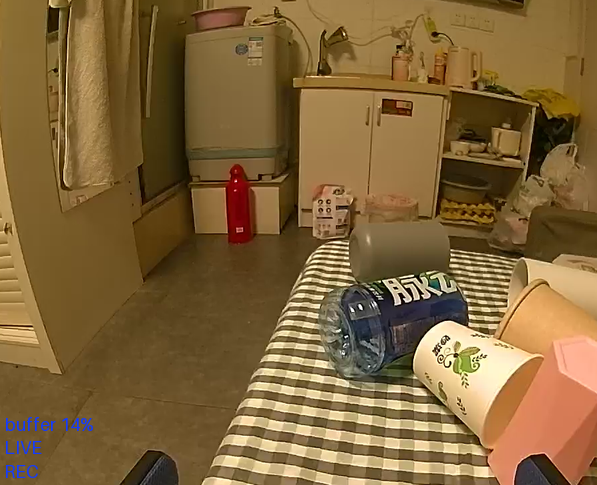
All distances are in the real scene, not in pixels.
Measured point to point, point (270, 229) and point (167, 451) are 143 cm apart.
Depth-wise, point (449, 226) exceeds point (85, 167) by 91 cm.
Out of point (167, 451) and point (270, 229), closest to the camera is point (167, 451).
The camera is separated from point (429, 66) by 211 cm.
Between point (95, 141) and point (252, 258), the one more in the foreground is point (95, 141).
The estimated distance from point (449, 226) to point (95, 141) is 172 cm.
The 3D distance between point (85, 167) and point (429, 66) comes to 182 cm.
